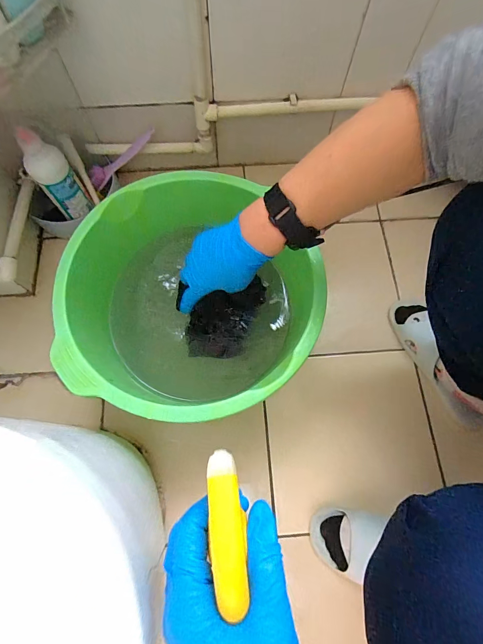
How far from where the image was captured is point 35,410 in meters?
0.581

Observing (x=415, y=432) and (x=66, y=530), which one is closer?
(x=66, y=530)

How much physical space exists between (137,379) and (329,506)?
1.304 feet

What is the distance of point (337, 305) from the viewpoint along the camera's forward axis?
0.661 m

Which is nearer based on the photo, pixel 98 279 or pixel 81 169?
pixel 98 279

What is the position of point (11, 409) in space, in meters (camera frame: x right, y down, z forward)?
(-0.413, 0.156, 0.576)

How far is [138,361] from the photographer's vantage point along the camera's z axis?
0.525 m

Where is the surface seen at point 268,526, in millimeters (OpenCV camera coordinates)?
(17, 130, 204)

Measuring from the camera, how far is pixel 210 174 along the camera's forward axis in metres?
0.490

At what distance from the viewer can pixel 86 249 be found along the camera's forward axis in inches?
19.47

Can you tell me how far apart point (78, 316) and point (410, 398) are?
24.11 inches

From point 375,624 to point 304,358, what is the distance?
250 millimetres

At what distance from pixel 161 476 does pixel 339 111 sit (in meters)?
0.760

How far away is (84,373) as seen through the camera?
0.401 meters

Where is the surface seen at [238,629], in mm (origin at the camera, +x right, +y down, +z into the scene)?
(-1, 170, 178)

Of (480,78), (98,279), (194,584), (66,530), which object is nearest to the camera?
(194,584)

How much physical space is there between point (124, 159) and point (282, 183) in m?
0.514

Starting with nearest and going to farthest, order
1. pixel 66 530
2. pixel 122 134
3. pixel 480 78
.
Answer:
1. pixel 480 78
2. pixel 66 530
3. pixel 122 134

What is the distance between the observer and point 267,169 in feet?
2.535

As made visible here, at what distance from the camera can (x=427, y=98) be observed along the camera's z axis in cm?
24.3

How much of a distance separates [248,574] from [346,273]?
1.907ft

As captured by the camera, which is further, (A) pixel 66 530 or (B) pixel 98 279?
(B) pixel 98 279

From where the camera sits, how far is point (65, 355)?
0.408 m
